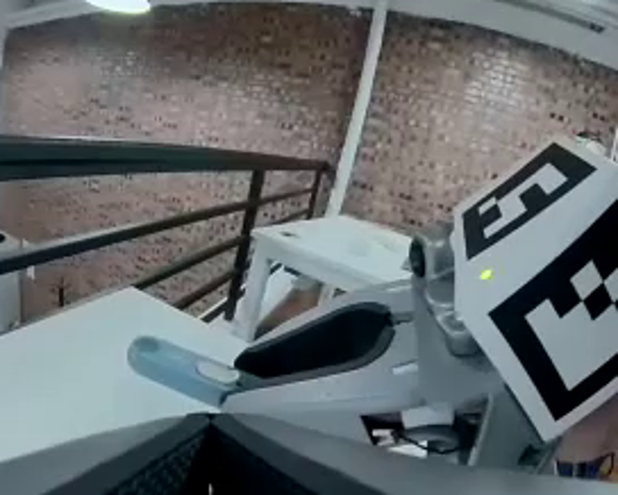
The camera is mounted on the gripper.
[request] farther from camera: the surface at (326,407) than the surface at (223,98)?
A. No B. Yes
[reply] A.
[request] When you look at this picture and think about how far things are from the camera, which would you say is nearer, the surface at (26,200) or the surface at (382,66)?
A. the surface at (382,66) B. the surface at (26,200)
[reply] A.
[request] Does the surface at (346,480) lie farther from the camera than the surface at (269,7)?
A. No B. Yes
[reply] A.
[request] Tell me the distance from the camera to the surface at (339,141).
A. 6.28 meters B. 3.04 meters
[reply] B.
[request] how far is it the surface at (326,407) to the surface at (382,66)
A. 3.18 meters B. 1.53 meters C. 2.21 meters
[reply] A.
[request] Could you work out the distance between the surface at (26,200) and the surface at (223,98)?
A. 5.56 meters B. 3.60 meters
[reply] B.
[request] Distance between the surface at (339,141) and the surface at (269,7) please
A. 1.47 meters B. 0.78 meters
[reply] A.
